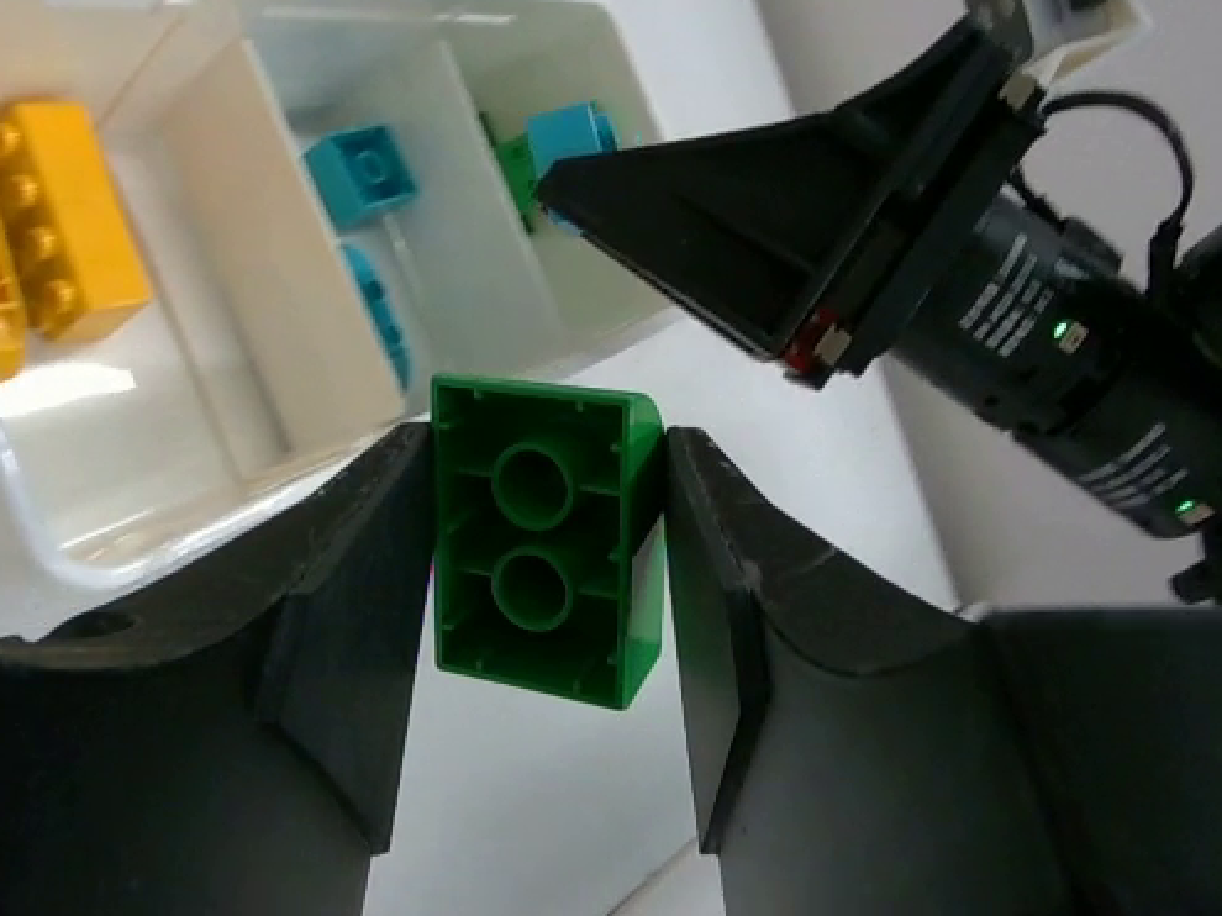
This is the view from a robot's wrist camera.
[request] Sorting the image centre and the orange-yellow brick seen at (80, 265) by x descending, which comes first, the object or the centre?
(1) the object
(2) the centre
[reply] 2
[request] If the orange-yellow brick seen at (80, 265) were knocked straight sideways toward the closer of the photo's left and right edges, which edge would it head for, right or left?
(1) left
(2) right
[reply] 1
